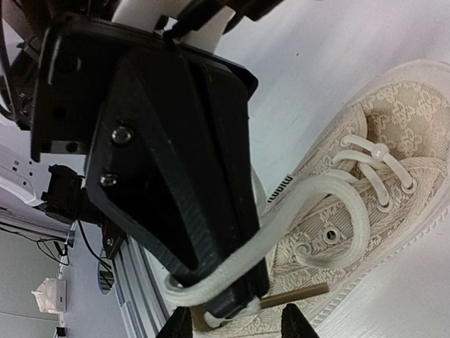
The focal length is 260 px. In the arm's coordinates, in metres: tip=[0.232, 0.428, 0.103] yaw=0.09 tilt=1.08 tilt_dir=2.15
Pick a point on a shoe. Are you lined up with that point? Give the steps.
Shoe: pixel (390, 166)
Going straight down, the gripper lands at: (336, 300)
Offset right in the picture ≈ 0.059 m
Offset up in the picture ≈ 0.063 m
Picture right, in the arm's axes = (cos(yaw), sin(yaw)) = (cos(0.09), sin(0.09)) = (0.996, 0.090)
Picture up, in the arm's axes = (-sin(yaw), cos(yaw)) = (-0.090, 0.996)
Move = offset right × picture right + offset up × picture up = 0.059 × (0.996, 0.090) + 0.063 × (-0.090, 0.996) = (0.053, 0.068) m
Goal = tip + move = (0.232, 0.428) + (0.053, 0.068) = (0.285, 0.496) m
Length of the move = √(0.053² + 0.068²) = 0.086 m
Lined up (within 0.02 m)? 0.086 ≥ 0.02, so no
